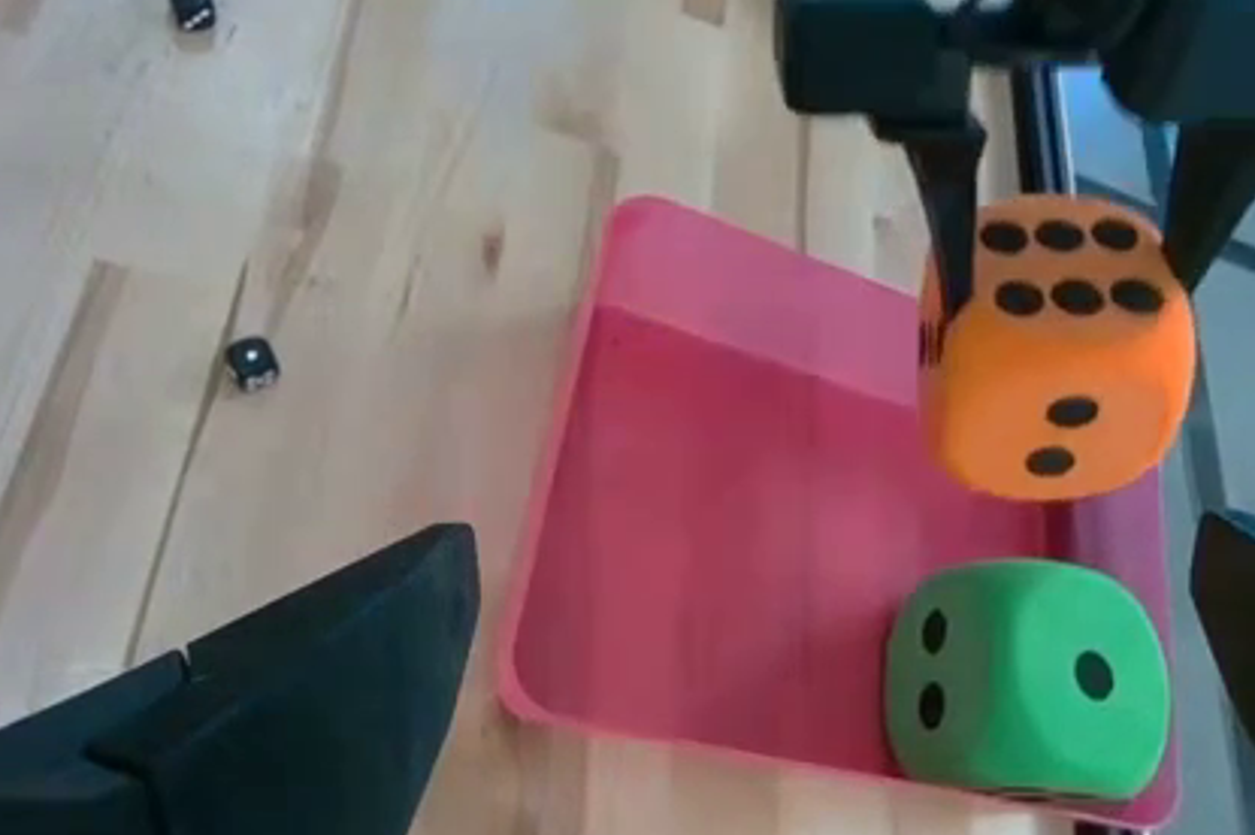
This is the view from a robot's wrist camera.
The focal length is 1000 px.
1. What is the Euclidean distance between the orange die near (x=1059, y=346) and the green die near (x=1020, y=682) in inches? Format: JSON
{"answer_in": 4.6}
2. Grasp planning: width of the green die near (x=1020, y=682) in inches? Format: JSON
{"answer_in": 4.1}
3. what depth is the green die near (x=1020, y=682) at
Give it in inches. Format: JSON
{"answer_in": 13.3}
